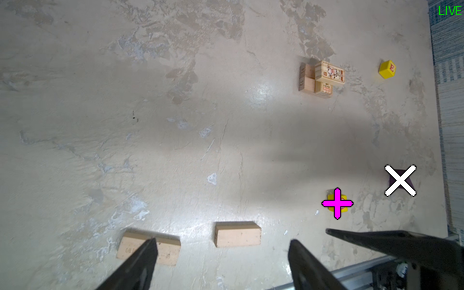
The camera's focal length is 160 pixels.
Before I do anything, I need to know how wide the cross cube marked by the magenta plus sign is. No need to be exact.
~36 mm
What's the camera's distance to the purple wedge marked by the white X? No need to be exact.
~388 mm
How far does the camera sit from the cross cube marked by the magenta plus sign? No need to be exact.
~316 mm
